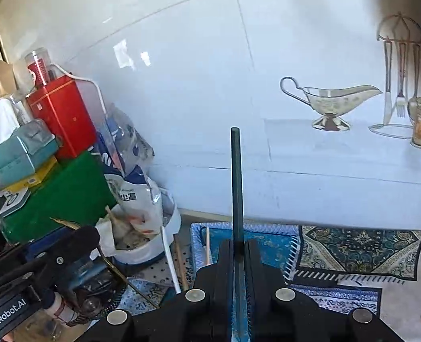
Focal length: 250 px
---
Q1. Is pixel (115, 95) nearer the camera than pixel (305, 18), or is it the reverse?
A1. Pixel (305, 18).

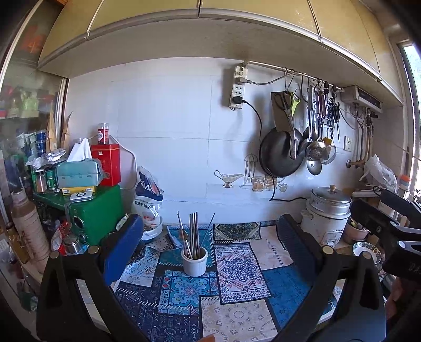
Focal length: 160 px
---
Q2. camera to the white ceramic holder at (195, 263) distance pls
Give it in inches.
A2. 18.4 inches.

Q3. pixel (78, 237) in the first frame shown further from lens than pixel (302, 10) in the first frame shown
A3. No.

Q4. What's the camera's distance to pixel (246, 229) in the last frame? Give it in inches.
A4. 30.5 inches.

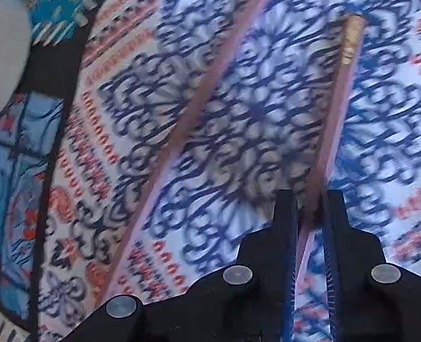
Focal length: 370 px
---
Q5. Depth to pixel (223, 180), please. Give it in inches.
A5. 5.5 inches.

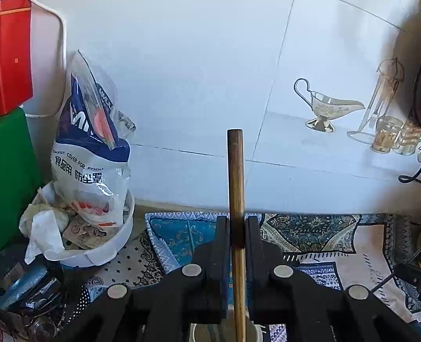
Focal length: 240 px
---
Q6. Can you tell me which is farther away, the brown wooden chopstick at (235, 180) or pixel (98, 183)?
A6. Pixel (98, 183).

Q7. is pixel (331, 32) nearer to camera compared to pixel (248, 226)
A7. No.

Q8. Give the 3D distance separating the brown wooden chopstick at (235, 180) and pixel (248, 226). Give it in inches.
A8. 1.0 inches.

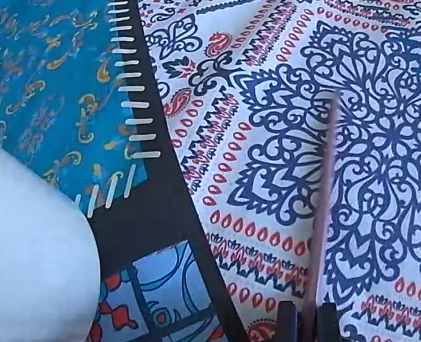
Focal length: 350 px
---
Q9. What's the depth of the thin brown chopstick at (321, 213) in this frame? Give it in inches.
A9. 5.0 inches.

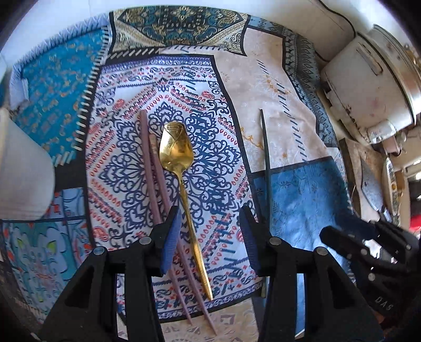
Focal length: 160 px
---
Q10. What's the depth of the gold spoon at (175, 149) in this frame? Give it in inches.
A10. 5.6 inches.

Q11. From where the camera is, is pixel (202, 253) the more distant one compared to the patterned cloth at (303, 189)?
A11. No.

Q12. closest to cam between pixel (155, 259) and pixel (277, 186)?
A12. Pixel (155, 259).

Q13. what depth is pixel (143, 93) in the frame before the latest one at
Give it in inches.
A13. 6.7 inches.

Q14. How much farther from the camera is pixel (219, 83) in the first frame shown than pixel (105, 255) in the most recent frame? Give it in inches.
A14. 11.6 inches.

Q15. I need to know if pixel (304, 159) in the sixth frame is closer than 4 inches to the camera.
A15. No.

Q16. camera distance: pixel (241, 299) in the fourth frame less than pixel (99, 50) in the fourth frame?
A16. Yes.

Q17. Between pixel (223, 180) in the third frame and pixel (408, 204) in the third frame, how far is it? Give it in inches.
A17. 2.7 inches.

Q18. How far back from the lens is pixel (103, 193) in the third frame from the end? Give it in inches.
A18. 12.5 inches.

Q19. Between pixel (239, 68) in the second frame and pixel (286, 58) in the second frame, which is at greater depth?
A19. Pixel (239, 68) in the second frame.

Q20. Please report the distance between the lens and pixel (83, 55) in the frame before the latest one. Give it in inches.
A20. 7.6 inches.

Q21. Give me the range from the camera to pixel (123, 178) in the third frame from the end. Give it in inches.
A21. 13.2 inches.

